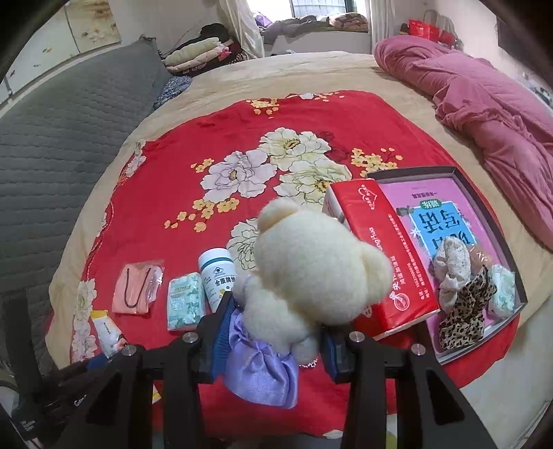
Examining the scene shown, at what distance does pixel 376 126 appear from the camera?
0.433m

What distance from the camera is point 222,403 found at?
0.603 feet

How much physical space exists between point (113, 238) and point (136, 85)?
1.125 meters

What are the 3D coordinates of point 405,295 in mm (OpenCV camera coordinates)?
(117, 48, 158)

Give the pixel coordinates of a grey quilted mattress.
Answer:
(58, 137)

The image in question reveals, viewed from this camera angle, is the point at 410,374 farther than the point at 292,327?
No

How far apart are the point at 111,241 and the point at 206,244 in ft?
0.894

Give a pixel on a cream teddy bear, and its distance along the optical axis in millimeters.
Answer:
(318, 266), 77 millimeters

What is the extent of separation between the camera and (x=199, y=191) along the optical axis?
0.407 meters

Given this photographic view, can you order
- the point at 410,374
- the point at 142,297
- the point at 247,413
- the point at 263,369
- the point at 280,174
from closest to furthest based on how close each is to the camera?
the point at 410,374 → the point at 263,369 → the point at 247,413 → the point at 142,297 → the point at 280,174

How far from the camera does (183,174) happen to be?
0.452 metres

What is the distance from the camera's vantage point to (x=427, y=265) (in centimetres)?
24.2

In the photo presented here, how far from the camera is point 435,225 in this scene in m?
0.269

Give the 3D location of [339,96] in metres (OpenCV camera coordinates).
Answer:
(0.207, -0.462, 0.538)

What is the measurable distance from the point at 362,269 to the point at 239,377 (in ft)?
0.231

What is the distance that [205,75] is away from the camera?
1144 millimetres

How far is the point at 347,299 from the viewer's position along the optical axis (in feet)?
0.240

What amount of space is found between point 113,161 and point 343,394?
3.398 ft

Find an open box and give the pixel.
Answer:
(488, 220)

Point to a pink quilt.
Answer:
(484, 114)

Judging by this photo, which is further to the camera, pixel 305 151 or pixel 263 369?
pixel 305 151
